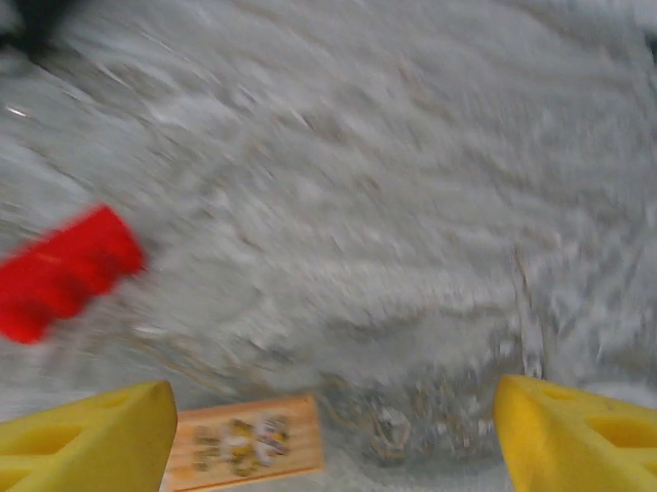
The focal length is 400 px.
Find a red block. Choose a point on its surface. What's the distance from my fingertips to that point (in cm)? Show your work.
Where the fingertips would meet: pixel (334, 397), depth: about 9.3 cm
Red block: pixel (51, 279), depth: about 16.1 cm
Ahead = object depth - fingertip depth = 16.1 - 9.3 = 6.8 cm
Right of the fingertips: about -11.4 cm
Down from the fingertips: about -2.2 cm
Total distance = sqrt(ahead^2 + right^2 + down^2) = sqrt(6.8^2 + (-11.4)^2 + (-2.2)^2) = 13.5 cm
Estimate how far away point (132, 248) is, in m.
0.182
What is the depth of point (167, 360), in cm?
18.0
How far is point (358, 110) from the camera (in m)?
0.277
